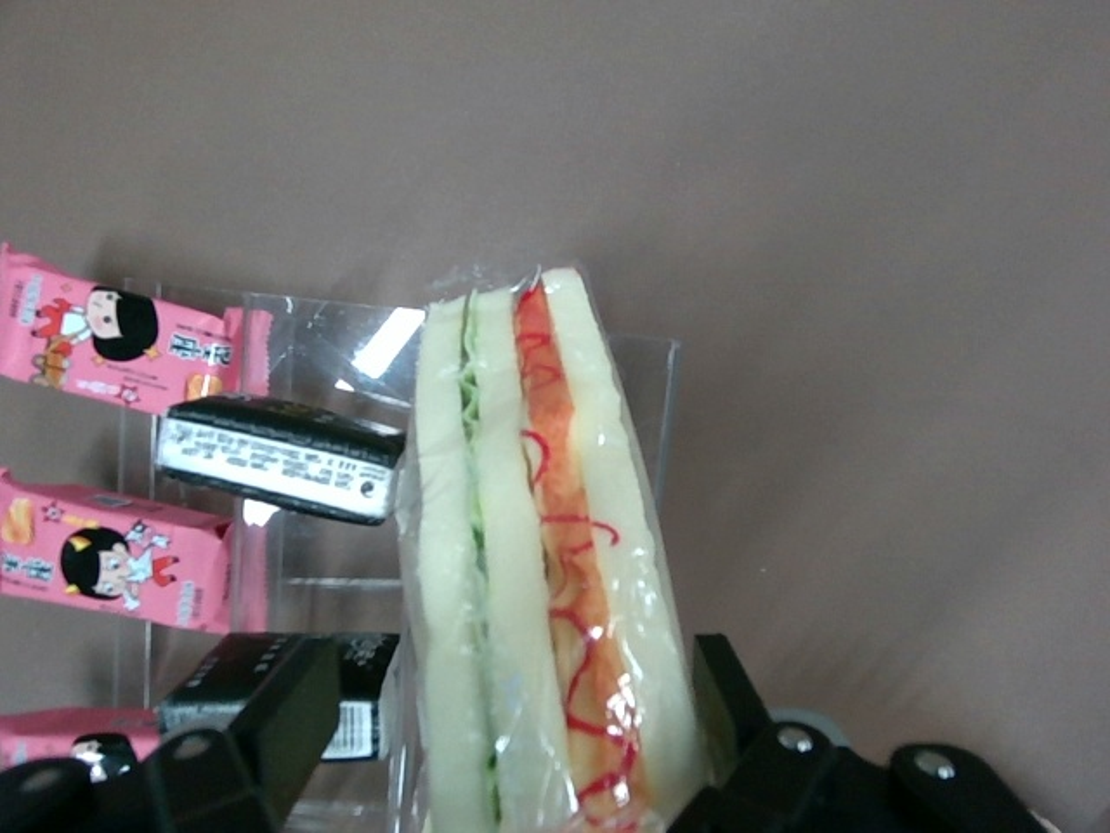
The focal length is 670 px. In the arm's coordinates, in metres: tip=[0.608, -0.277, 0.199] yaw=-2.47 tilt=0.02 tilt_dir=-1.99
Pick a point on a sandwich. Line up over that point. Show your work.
Sandwich: at (529, 575)
Spot straight below the gripper: (520, 647)
Offset right in the picture ≈ 0.003 m
Offset up in the picture ≈ 0.021 m
Picture right, in the arm's axes = (cos(yaw), sin(yaw)) = (cos(-2.47), sin(-2.47)) = (-0.783, -0.622)
Picture up, in the arm's axes = (-sin(yaw), cos(yaw)) = (0.622, -0.783)
Move = offset right · picture right + offset up · picture up = 0.003 · (-0.783, -0.622) + 0.021 · (0.622, -0.783) = (0.011, -0.018) m
New position = tip + move = (0.608, -0.277) + (0.011, -0.018) = (0.619, -0.295) m
Distance to move = √(0.011² + (-0.018)²) = 0.021 m
Lined up already (within 0.02 m)? 0.021 ≥ 0.02, so no
